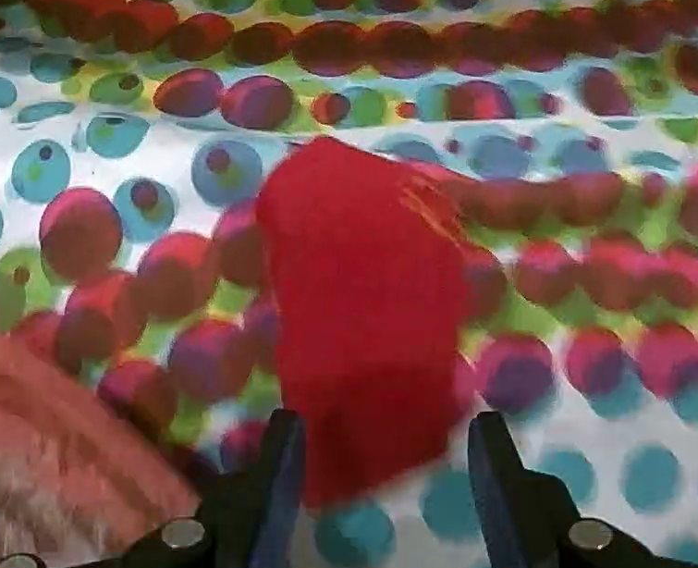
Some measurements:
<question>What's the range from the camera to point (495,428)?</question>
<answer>10.7 cm</answer>
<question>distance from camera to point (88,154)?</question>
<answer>18.9 cm</answer>
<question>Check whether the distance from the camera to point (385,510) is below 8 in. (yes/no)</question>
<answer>Yes</answer>
